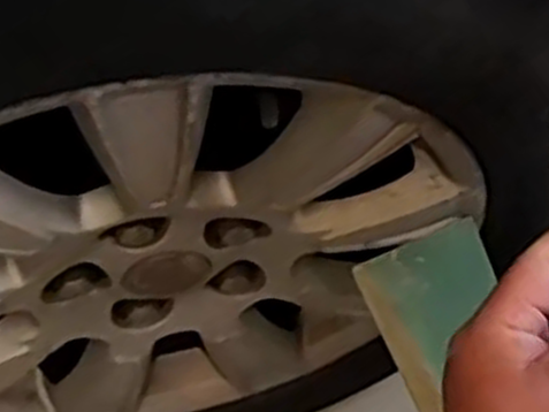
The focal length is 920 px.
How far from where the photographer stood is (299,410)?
3.081 ft

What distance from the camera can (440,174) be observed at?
2.139ft

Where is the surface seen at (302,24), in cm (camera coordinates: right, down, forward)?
(1.5, -9.2, 47.2)

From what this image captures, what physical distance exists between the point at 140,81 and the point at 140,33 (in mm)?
36

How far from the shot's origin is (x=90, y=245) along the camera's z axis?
65.2 centimetres

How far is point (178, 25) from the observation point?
45.8cm

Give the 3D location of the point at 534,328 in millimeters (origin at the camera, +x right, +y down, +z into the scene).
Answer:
(103, 49, 356)

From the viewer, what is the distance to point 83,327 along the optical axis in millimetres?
724

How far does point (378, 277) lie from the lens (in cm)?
70.5

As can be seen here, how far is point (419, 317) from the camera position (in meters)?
0.72

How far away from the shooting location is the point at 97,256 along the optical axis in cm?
66.1

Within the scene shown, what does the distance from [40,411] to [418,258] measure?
347mm

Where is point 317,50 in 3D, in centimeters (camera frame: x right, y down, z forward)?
(2.4, -8.3, 49.2)

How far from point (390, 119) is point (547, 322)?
229mm

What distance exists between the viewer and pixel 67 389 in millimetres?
835
